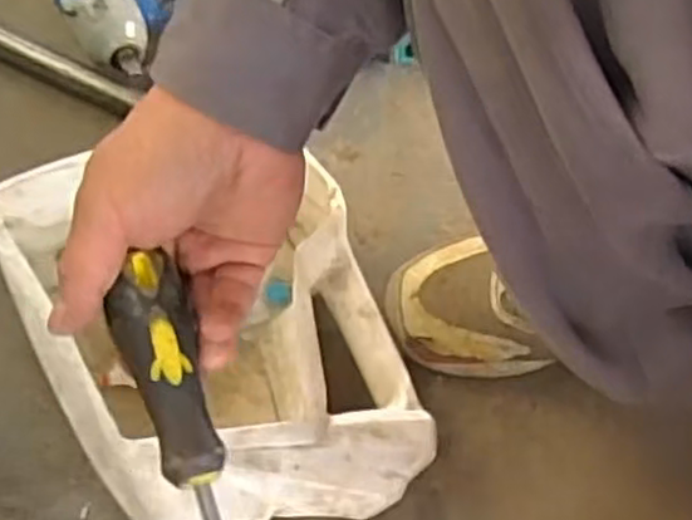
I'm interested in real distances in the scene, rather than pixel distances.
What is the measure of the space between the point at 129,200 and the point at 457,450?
32.3cm

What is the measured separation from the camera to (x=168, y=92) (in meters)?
0.350

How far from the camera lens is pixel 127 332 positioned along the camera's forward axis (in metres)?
0.364

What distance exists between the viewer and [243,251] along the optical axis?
0.388 meters

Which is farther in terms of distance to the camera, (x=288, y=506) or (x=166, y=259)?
(x=288, y=506)

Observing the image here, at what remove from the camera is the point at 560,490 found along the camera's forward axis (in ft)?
1.859

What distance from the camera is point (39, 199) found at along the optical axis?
596 mm

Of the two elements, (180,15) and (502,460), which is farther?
(502,460)

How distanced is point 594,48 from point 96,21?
0.536m

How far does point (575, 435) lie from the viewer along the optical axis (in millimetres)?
584

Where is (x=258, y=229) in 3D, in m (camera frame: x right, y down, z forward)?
(-0.038, -0.012, 0.384)

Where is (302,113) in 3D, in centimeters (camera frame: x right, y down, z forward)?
(-1.7, -5.7, 35.8)

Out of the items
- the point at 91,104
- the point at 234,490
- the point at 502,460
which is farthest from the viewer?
the point at 91,104

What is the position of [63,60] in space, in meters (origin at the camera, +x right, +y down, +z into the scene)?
(-0.223, -0.153, 0.722)

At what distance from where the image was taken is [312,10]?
1.121 ft

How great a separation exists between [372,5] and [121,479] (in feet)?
1.014

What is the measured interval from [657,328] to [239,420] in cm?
29.4

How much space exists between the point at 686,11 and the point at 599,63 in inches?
1.13

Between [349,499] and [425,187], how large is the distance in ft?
0.887

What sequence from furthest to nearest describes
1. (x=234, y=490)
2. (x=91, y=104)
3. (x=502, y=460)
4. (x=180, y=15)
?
(x=91, y=104) → (x=502, y=460) → (x=234, y=490) → (x=180, y=15)

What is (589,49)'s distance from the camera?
24.4 centimetres

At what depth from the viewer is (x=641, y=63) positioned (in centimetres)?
23.6

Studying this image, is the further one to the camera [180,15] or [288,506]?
[288,506]
